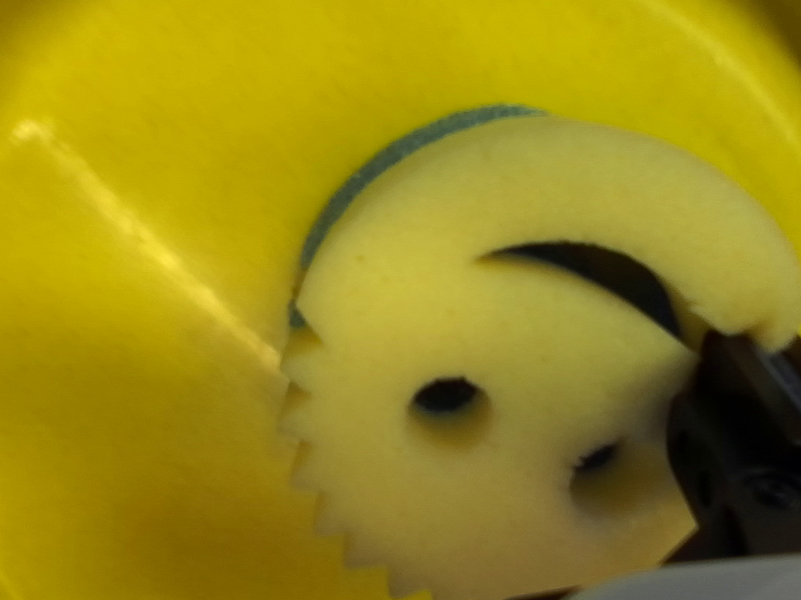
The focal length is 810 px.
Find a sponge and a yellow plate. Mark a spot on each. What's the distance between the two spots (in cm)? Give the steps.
Sponge: at (489, 378), depth: about 14.9 cm
Yellow plate: at (106, 126), depth: about 15.5 cm
Offset across the image: about 8.8 cm
Depth offset = 15.5 - 14.9 = 0.6 cm
Straight-line distance = sqrt(offset across the image^2 + depth offset^2) = sqrt(8.8^2 + 0.6^2) = 8.8 cm
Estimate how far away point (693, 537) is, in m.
0.112
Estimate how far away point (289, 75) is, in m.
0.155
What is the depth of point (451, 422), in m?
0.160
